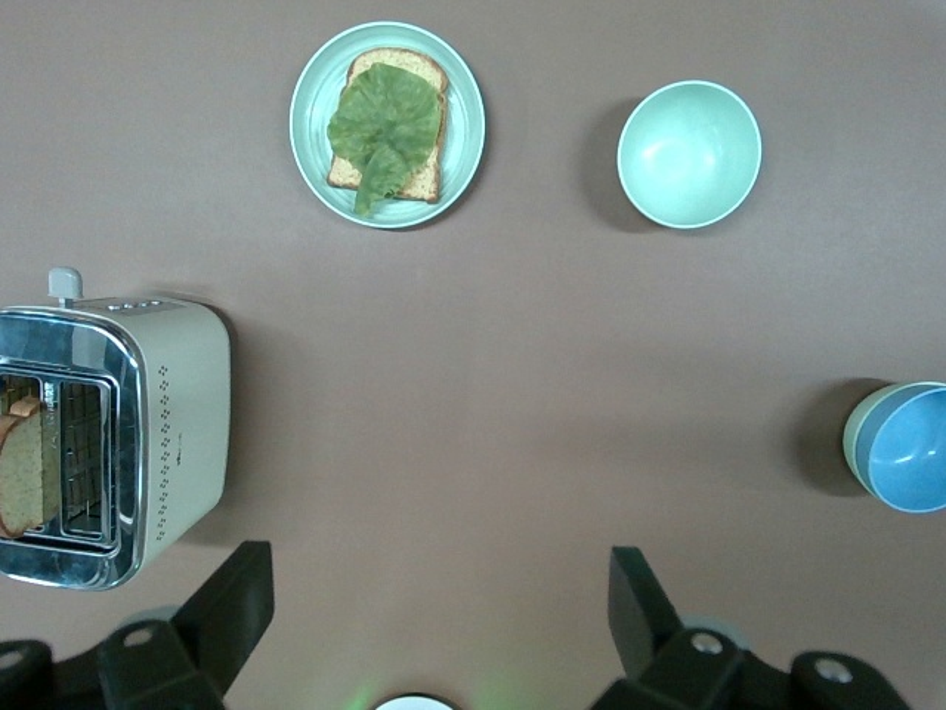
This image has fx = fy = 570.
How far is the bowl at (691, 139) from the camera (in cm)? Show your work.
Physical size ≈ 13.6 cm
Edges: (689, 80), (689, 228)
Apparent size = 228 - 80 = 148 px
Depth = focal length × physical size / apparent size = 570 × 13.6 / 148 = 52.4 cm
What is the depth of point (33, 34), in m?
0.598
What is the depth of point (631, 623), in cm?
12.6
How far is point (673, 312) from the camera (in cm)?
61.8
